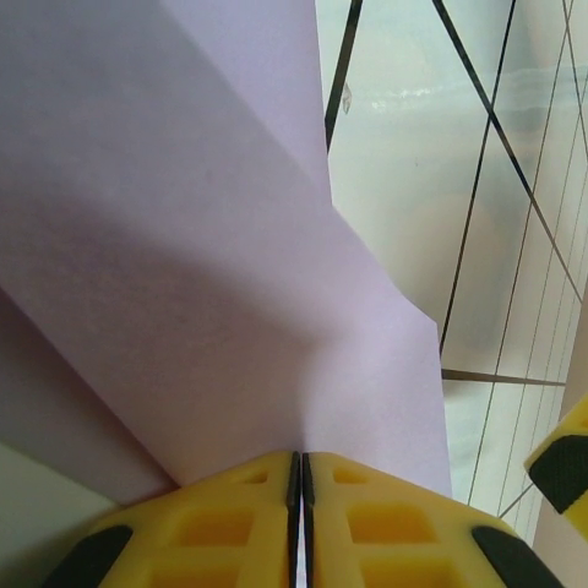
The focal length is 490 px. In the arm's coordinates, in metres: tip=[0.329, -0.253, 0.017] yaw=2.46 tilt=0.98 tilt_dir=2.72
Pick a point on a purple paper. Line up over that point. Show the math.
Purple paper: pixel (212, 245)
Where the gripper would land: (266, 458)
Offset right in the picture ≈ -0.014 m
Offset up in the picture ≈ 0.046 m
Picture right, in the arm's axes = (cos(yaw), sin(yaw)) = (cos(2.46), sin(2.46)) = (-0.777, 0.630)
Picture up, in the arm's axes = (-sin(yaw), cos(yaw)) = (-0.630, -0.777)
Move = offset right × picture right + offset up × picture up = -0.014 × (-0.777, 0.630) + 0.046 × (-0.630, -0.777) = (-0.018, -0.045) m
Target = tip + move = (0.329, -0.253) + (-0.018, -0.045) = (0.311, -0.298) m
Length of the move = √((-0.018)² + (-0.045)²) = 0.048 m
Lined up to begin with (within 0.02 m)? 0.048 ≥ 0.02, so no
